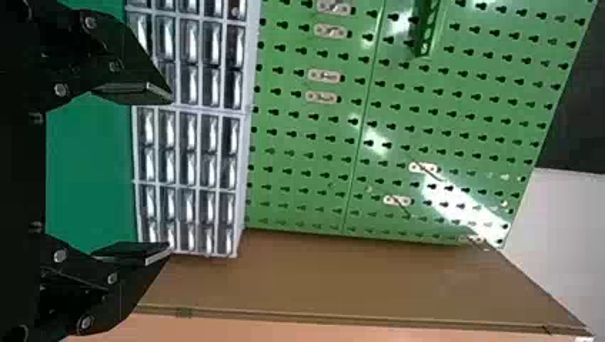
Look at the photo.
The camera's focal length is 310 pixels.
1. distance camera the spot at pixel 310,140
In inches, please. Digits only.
32.5
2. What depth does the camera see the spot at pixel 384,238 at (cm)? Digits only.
93.5
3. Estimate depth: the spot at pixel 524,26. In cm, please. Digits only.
74.8
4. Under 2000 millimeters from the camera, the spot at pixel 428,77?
Yep
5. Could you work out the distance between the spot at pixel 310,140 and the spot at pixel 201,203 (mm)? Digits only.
319
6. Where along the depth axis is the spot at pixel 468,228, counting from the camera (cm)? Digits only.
93.6
